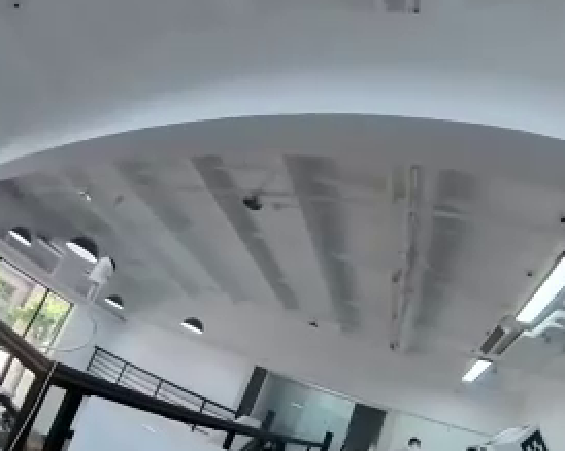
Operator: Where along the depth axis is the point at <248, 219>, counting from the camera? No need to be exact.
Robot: Roughly 4.9 m.
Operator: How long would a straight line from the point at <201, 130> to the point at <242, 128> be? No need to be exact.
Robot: That's roughly 0.2 m.
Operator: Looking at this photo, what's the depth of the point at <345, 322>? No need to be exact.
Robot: That's 6.0 m.
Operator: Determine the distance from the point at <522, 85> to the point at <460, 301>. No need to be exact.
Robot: It's about 3.5 m.
